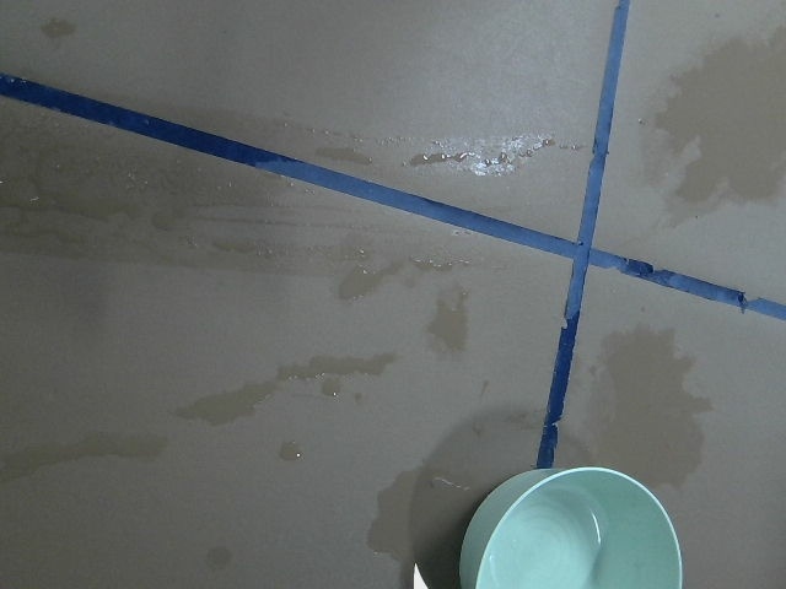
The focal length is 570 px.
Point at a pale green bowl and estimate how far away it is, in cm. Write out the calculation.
Location: (580, 528)
Edge pixels: (468, 528), (672, 528)
Size in the image = 672 − 468 = 204 px
True size ≈ 10.6 cm
Depth = focal length × true size / size in the image = 570 × 10.6 / 204 = 29.6 cm
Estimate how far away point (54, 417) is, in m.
0.257
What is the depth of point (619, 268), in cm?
34.6
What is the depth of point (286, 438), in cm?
28.6
